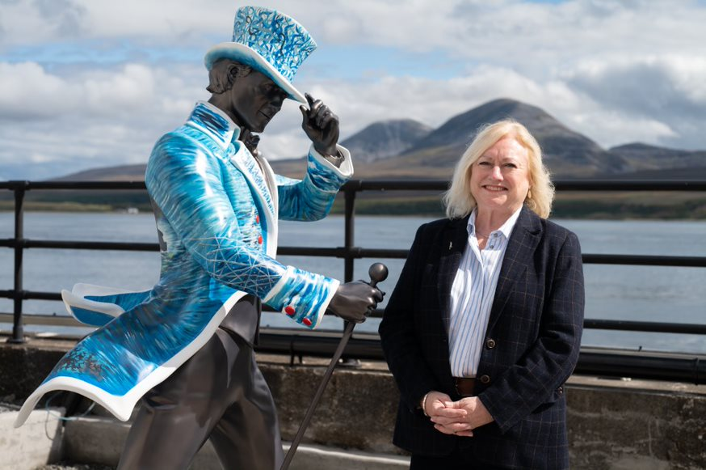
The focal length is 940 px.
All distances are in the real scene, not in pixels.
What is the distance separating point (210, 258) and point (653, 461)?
2913 mm

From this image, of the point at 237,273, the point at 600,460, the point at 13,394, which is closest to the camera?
the point at 237,273

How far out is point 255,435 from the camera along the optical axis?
9.46 ft

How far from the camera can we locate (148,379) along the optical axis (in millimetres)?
2619

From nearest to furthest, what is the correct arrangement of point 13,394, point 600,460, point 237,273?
point 237,273 < point 600,460 < point 13,394

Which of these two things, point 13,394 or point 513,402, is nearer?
point 513,402

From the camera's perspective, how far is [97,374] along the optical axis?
8.50 feet

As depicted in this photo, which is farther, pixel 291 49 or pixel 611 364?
pixel 611 364

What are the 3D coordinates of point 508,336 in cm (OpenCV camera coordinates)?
(48, 31, 289)

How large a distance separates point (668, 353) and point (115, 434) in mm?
3084

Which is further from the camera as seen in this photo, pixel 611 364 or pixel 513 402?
pixel 611 364

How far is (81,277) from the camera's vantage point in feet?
73.3

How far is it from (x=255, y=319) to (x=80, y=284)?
654 millimetres

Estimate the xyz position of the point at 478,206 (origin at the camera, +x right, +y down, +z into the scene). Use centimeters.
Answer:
(42, -9, 315)

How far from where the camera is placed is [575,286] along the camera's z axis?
2.99 metres

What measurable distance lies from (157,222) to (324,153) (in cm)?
64

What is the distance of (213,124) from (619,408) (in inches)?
110

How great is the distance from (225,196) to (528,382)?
1.06 meters

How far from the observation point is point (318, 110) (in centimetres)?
304

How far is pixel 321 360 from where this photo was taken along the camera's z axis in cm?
526

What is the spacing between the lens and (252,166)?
9.44ft

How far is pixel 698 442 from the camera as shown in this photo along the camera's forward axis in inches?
178

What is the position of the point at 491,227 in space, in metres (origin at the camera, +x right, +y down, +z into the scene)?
(0.46, -0.02, 3.12)
